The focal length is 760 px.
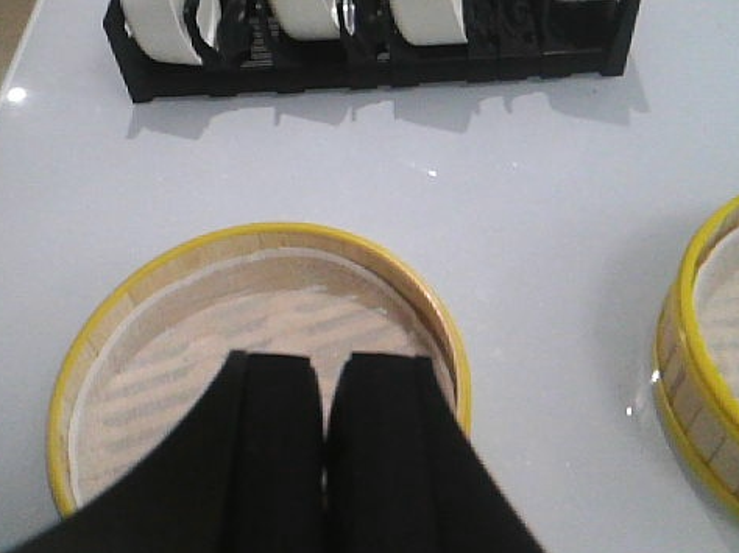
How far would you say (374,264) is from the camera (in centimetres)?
45.7

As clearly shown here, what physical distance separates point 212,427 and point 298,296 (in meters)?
0.39

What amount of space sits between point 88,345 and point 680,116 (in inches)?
17.69

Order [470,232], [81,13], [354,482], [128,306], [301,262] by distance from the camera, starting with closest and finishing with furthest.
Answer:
1. [354,482]
2. [128,306]
3. [301,262]
4. [470,232]
5. [81,13]

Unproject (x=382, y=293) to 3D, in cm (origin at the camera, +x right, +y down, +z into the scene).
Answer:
(0.8, 1.0, 46.6)

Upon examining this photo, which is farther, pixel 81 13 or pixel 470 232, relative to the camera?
pixel 81 13

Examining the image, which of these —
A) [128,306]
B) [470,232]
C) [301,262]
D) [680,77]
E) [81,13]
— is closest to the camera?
[128,306]

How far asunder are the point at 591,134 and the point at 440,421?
518 mm

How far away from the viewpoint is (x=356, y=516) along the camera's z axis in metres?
0.08

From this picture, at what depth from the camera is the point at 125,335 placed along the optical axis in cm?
45.7

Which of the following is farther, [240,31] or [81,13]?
[81,13]

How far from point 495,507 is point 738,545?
1.232 ft

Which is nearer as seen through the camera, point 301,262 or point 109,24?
point 301,262

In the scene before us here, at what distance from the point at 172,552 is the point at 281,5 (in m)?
0.56

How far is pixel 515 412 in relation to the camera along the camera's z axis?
45.0cm

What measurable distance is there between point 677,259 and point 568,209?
7.6 centimetres

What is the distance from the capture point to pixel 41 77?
2.154 ft

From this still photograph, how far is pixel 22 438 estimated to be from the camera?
1.503ft

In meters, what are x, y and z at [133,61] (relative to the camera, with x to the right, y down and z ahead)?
(-0.191, -0.174, 0.602)

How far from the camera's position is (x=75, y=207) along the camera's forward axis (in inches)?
22.19

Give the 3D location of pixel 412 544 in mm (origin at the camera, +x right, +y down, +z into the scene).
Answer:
(4, 26, 77)

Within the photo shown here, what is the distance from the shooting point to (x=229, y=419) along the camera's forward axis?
0.10 meters

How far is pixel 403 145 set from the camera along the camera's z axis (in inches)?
22.98
